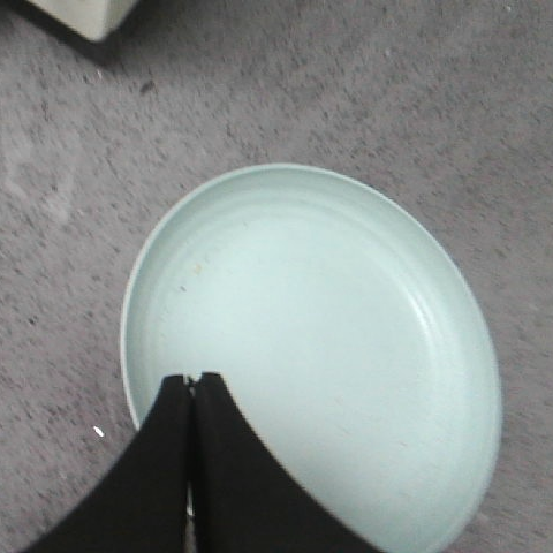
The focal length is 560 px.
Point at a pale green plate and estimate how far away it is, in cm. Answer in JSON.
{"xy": [286, 281], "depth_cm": 31.1}
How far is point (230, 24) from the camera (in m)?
0.365
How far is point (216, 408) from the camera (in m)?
0.097
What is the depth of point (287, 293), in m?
0.309
